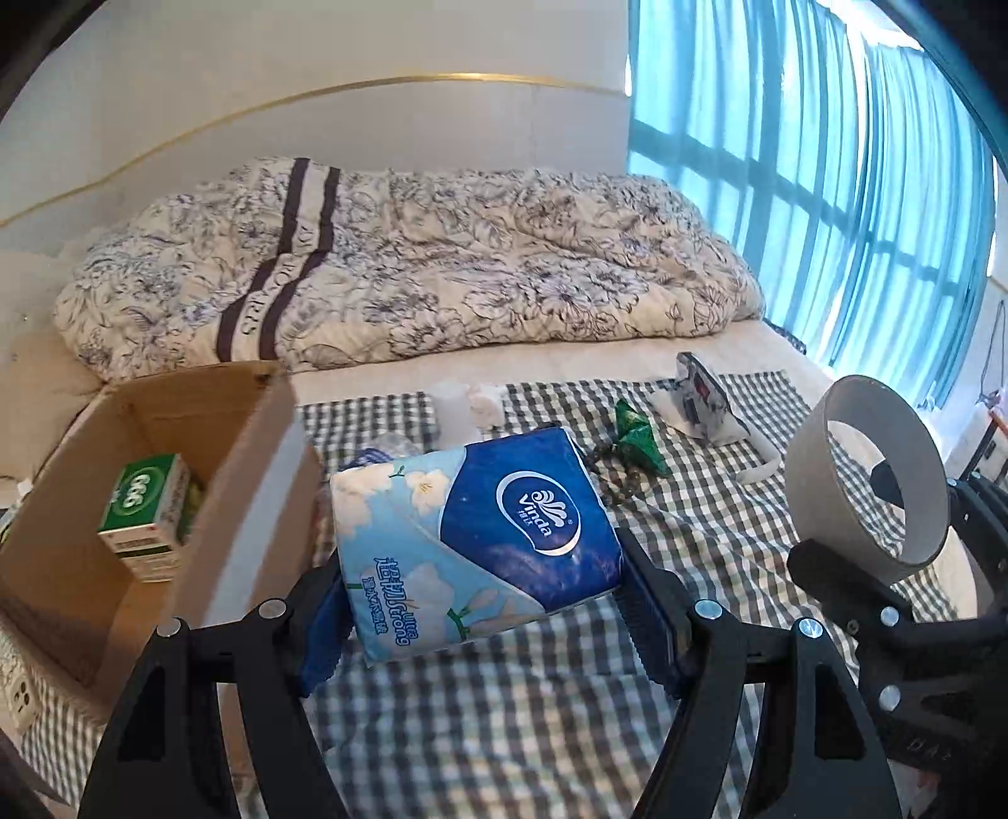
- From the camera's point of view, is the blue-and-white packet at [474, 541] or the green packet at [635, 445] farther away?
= green packet
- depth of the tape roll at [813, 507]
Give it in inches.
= 3.6
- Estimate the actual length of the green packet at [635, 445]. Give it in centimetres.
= 7.9
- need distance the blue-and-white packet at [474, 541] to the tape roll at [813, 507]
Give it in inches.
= 4.2
